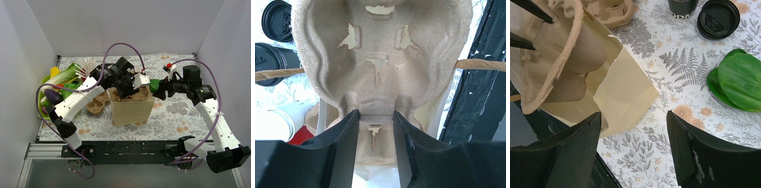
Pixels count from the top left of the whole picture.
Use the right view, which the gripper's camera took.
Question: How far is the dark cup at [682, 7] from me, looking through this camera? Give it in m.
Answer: about 0.346 meters

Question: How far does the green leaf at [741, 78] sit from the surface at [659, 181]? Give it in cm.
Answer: about 29.2 centimeters

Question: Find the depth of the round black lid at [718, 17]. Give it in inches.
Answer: about 14.4 inches

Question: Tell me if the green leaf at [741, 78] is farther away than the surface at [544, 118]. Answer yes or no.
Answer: no

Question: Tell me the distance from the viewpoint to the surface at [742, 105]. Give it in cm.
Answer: about 30.6 centimeters

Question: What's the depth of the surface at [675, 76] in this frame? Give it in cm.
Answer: about 39.4 centimeters

